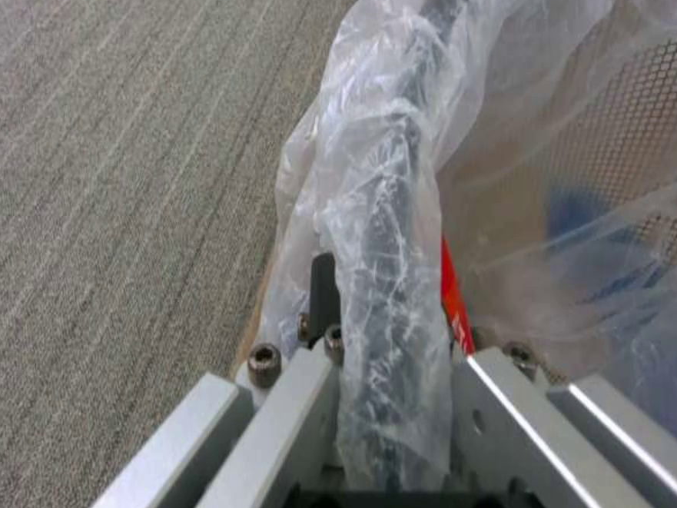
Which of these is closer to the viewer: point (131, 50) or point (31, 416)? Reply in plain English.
Point (31, 416) is closer to the camera.
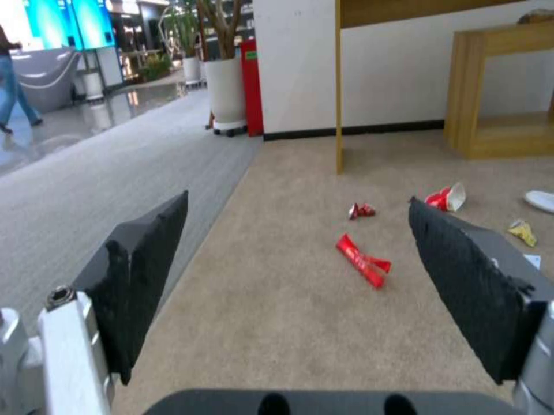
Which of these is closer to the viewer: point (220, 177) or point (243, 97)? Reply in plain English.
Point (220, 177) is closer to the camera.
